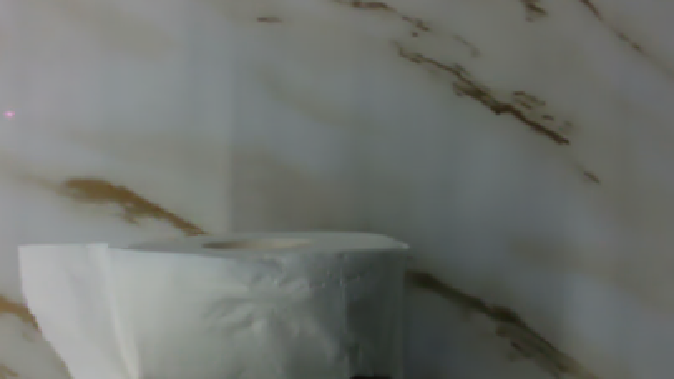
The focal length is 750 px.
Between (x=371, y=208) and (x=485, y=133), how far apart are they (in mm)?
63

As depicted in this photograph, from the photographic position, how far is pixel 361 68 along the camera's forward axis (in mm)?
349

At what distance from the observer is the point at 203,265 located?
197 millimetres

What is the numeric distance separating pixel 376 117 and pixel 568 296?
0.393 ft

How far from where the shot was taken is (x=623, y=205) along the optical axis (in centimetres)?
35.4

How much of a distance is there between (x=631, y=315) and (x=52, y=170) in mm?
275

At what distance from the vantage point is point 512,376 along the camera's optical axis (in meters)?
0.353

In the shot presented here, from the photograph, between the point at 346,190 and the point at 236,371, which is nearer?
the point at 236,371

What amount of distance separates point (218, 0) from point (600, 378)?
0.246m

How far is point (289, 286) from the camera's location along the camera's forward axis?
0.645 feet

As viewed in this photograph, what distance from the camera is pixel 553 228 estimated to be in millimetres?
353

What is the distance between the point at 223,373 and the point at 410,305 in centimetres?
16.9

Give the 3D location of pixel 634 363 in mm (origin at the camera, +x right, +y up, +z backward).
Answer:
(134, -78, -355)

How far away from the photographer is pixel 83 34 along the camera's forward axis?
34.5cm

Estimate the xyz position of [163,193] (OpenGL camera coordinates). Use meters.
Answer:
(-0.082, -0.002, -0.347)

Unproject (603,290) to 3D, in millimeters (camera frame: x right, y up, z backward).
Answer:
(120, -46, -354)

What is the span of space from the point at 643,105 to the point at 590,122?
25 mm

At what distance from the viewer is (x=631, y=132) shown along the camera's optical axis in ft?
1.160

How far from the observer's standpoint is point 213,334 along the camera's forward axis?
0.643ft
